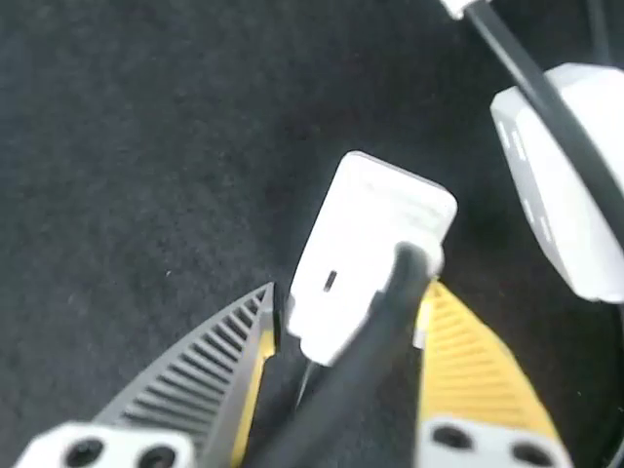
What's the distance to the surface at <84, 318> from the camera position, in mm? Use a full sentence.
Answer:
The estimated depth of the surface at <84, 318> from the camera is 143 millimetres.
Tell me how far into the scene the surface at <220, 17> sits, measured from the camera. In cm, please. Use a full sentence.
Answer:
Relative to the camera, the surface at <220, 17> sits at a depth of 11.3 centimetres.
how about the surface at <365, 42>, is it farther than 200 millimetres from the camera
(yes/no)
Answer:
No
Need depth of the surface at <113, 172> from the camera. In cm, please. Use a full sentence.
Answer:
The surface at <113, 172> is at a depth of 12.7 centimetres.
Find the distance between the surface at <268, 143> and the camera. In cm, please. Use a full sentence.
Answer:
From the lens, the surface at <268, 143> is about 12.2 centimetres away.
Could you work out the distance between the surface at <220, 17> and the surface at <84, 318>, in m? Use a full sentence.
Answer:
A straight line from the surface at <220, 17> to the surface at <84, 318> would be 0.100 metres long.
